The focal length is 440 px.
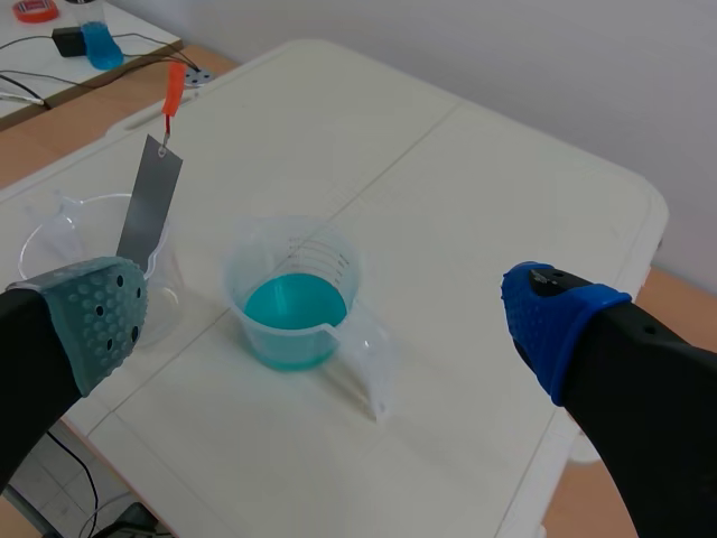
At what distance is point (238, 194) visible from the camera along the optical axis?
44.7 cm

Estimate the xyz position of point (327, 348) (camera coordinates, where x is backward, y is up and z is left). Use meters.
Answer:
(-0.313, -0.058, 0.027)

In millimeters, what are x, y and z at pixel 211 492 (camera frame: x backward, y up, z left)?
(-283, -147, 101)

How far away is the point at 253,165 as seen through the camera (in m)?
0.474

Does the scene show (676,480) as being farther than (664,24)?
No

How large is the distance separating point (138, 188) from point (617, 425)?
318 millimetres

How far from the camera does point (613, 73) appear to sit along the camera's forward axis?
1.868 feet

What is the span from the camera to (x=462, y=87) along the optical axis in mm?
710

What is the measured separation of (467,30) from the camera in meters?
0.648

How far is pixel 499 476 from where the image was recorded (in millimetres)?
301

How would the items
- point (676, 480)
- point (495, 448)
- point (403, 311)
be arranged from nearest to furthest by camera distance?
point (676, 480) < point (495, 448) < point (403, 311)

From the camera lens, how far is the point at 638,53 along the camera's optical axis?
54.0 centimetres

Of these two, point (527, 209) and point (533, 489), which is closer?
point (533, 489)

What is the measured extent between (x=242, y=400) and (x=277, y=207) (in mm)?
197

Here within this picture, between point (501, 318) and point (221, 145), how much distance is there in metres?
0.351

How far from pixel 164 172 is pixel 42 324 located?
0.234 m

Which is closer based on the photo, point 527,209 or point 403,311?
point 403,311

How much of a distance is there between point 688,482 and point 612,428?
0.016 meters

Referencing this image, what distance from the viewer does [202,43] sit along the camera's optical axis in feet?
3.332

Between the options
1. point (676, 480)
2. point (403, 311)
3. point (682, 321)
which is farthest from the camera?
point (682, 321)

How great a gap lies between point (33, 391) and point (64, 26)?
50.16 inches

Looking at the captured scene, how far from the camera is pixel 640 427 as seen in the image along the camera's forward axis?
7.3 centimetres

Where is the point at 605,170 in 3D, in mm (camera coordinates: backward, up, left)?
(-505, 111, -279)
